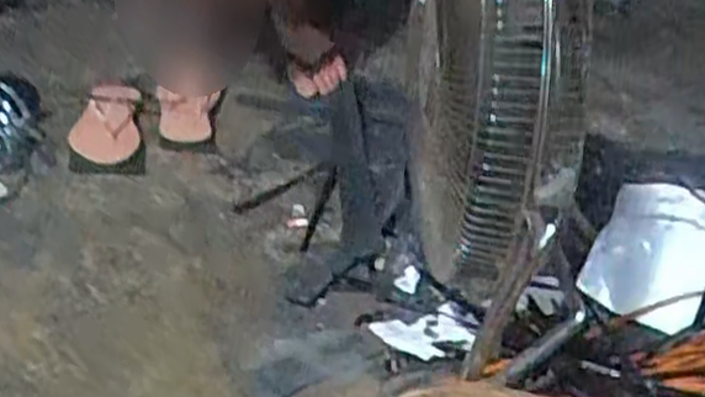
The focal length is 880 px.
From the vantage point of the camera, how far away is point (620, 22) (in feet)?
4.35

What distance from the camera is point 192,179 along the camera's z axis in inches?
45.51

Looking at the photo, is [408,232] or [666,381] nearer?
[666,381]

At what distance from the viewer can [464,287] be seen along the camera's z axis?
38.03 inches

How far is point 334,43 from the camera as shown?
1.59m

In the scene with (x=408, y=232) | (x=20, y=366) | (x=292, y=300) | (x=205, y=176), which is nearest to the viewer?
(x=20, y=366)

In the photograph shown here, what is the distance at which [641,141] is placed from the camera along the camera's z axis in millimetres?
1240

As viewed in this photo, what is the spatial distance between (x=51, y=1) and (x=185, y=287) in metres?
1.08

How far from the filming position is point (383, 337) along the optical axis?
0.90m

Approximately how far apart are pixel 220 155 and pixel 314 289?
1.246 ft

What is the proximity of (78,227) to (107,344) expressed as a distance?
0.728 ft

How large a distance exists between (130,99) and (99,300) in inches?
20.46

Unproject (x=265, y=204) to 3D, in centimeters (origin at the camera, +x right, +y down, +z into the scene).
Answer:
(-10.9, 0.7, 110.2)

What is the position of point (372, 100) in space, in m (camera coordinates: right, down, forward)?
(0.031, -0.150, 1.353)

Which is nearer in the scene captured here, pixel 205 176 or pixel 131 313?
pixel 131 313

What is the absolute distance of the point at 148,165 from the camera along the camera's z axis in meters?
1.20

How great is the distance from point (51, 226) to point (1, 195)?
111mm

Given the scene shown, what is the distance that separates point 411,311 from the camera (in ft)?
3.10

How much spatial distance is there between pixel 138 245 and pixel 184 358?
0.21 m

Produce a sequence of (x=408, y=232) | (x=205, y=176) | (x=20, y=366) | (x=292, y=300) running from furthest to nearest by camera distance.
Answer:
(x=205, y=176) → (x=408, y=232) → (x=292, y=300) → (x=20, y=366)

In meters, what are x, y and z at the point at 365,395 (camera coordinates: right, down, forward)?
(0.012, 0.184, 0.821)

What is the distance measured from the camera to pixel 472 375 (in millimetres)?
778

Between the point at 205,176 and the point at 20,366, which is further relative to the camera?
the point at 205,176
